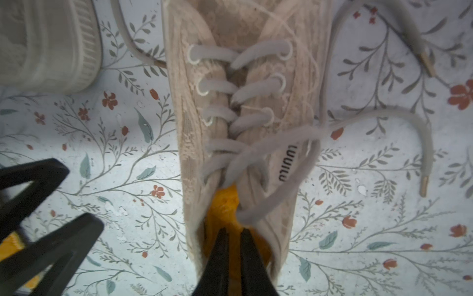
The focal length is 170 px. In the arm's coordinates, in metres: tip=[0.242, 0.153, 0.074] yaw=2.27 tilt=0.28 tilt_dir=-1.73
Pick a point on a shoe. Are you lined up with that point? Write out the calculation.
Shoe: at (50, 34)
Spot straight below the gripper: (248, 183)
Gap right in the picture: about -0.132 m
Gap up in the picture: about 0.112 m
Picture right, in the arm's axes = (cos(yaw), sin(yaw)) = (cos(2.27), sin(2.27)) = (-0.644, 0.765)
Picture up, in the arm's axes = (-sin(yaw), cos(yaw)) = (-0.765, -0.644)
Move = gap right * picture right + gap up * picture up = -0.132 * (-0.644, 0.765) + 0.112 * (-0.765, -0.644) = (-0.001, -0.173) m
Target = tip + move = (0.242, 0.153) + (-0.001, -0.173) = (0.241, -0.020) m
Distance to move = sqrt((-0.001)^2 + (-0.173)^2) = 0.173 m
Lined up (within 0.02 m)? 0.173 >= 0.02, so no
